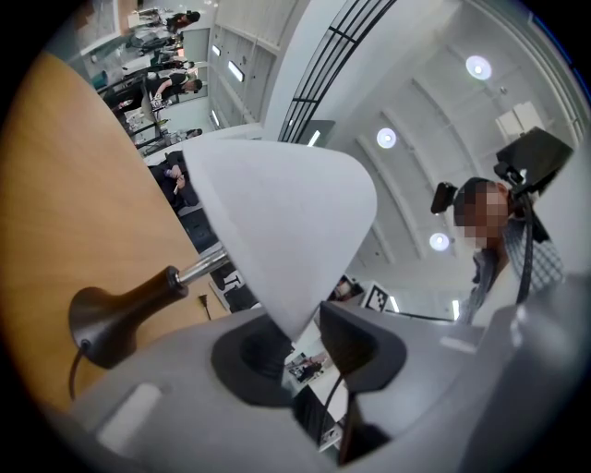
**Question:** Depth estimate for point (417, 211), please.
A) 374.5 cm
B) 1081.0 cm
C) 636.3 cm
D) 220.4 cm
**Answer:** A

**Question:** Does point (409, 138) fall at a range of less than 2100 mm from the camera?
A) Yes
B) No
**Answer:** B

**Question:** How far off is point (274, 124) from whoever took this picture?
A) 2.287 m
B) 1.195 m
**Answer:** A

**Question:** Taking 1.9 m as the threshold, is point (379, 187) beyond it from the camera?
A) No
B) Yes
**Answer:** B

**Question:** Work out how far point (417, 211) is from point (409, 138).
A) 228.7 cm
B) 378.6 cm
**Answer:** A

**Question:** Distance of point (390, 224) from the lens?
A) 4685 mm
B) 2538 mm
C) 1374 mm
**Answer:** A

